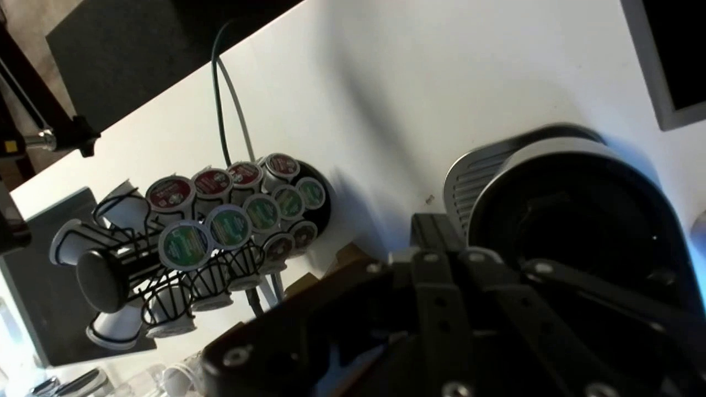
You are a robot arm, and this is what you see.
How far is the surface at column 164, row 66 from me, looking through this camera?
Its depth is about 184 centimetres.

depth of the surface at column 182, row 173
Approximately 79 centimetres.

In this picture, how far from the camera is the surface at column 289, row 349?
I'd say 9 centimetres.

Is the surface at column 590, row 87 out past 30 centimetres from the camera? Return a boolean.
true

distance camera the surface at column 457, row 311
About 9 centimetres.

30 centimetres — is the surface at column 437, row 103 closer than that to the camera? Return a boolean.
false

